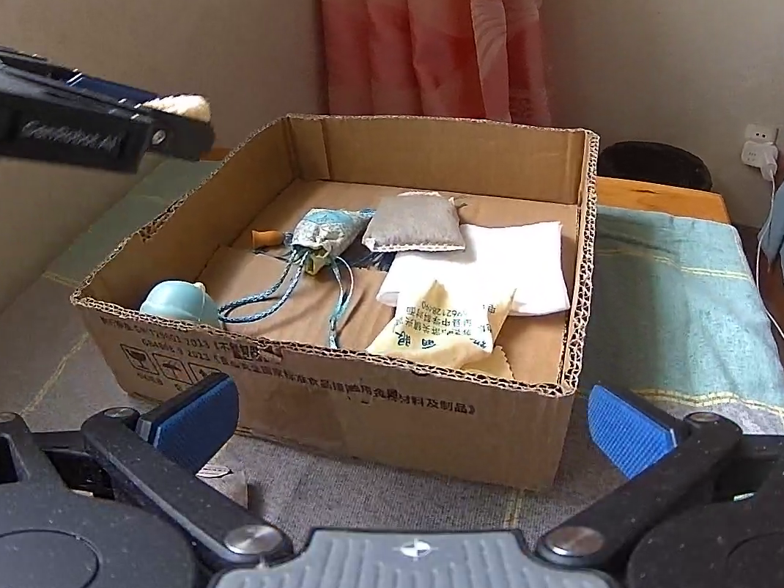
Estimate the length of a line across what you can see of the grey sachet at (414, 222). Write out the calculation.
True span ≈ 6.0 cm
Endpoints: (370, 222), (459, 222)
Span in pixels = 459 - 370 = 89 px
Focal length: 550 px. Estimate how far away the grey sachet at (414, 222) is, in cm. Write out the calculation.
Depth = focal length · true span / span in pixels = 550 · 6.0 / 89 = 37.1 cm
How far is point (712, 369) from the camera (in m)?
0.276
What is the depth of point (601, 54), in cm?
109.5
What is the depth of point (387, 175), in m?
0.440
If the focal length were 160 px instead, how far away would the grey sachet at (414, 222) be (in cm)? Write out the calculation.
Depth = focal length · true span / span in pixels = 160 · 6.0 / 89 = 10.8 cm
